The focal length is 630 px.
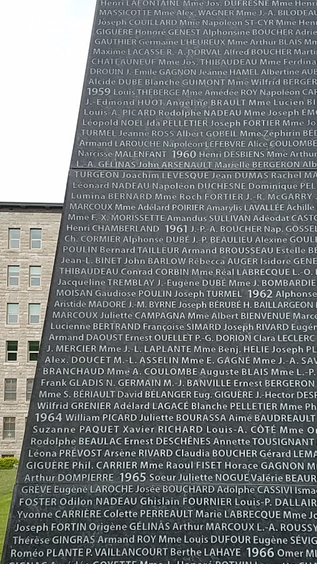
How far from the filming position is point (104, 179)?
3.53 meters

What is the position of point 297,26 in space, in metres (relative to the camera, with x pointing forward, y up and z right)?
(3.90, 1.48, 0.82)

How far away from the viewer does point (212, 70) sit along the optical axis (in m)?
3.80

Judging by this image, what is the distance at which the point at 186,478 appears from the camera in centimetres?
286

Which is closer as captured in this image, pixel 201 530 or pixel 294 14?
pixel 201 530

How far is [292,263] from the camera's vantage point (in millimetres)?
3286

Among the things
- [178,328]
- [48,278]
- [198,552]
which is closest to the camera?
[198,552]

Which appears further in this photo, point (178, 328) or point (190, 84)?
point (190, 84)

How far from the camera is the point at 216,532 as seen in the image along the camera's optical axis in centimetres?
274

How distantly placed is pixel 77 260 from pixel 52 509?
4.17ft

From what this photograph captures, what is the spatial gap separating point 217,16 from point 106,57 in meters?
0.72

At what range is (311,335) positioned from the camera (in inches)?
124

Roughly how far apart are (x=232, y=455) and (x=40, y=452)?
916 mm

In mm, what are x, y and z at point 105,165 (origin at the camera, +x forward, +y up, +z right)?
(3561, 618, -283)

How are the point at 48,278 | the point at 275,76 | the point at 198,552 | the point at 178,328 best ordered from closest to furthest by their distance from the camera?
the point at 198,552
the point at 178,328
the point at 275,76
the point at 48,278

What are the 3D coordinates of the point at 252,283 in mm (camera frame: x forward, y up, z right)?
(3259, -11, 485)

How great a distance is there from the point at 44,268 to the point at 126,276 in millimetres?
39018

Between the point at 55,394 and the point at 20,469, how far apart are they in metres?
0.40

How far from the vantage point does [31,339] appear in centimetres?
4066

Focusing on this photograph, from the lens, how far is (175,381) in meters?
3.06

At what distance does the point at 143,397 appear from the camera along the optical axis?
3033mm

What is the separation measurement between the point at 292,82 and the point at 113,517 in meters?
2.59
